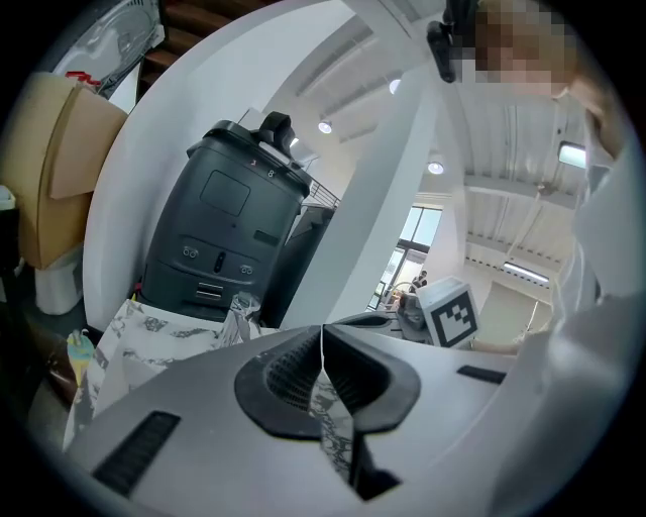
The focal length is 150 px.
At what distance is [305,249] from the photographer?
96.8 cm

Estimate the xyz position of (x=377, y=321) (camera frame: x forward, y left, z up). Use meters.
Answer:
(0.213, -0.086, -0.103)

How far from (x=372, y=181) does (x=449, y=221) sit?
5.83 meters

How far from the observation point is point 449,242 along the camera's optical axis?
13.934ft

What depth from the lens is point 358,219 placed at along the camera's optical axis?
1.826 feet

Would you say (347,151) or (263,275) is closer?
(263,275)

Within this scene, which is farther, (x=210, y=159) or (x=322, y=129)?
(x=322, y=129)

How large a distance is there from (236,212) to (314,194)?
611.1 cm

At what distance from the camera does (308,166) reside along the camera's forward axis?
18.139 feet

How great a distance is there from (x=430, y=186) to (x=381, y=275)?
619.7cm

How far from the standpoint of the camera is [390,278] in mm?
5708

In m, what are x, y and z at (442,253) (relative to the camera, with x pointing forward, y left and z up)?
(4.367, -4.135, 0.001)

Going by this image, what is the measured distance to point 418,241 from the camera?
5.30m

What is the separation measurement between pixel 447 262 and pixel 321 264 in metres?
5.50

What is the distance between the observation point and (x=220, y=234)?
0.51m

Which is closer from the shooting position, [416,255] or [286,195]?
[286,195]

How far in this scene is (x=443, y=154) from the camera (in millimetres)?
3393
